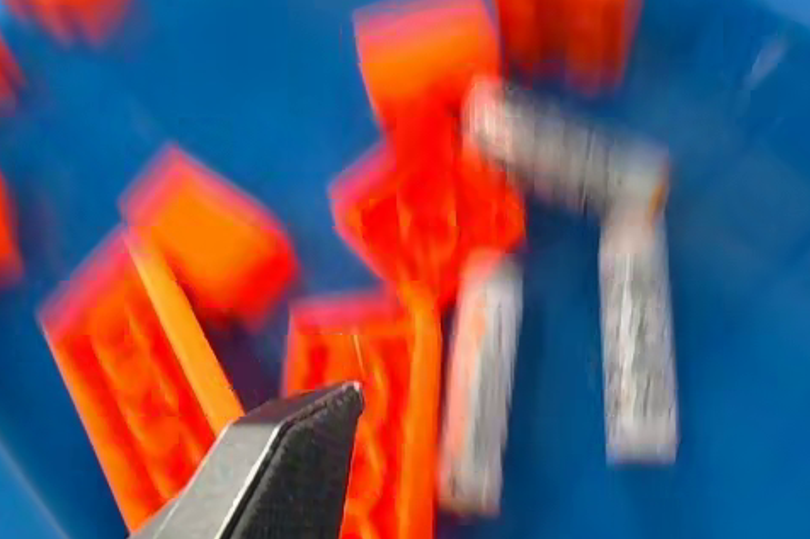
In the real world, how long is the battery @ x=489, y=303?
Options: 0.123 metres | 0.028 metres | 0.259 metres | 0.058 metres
0.058 metres
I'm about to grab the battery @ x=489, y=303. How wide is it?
0.014 metres
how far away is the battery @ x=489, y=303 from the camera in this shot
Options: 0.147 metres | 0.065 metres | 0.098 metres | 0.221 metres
0.147 metres
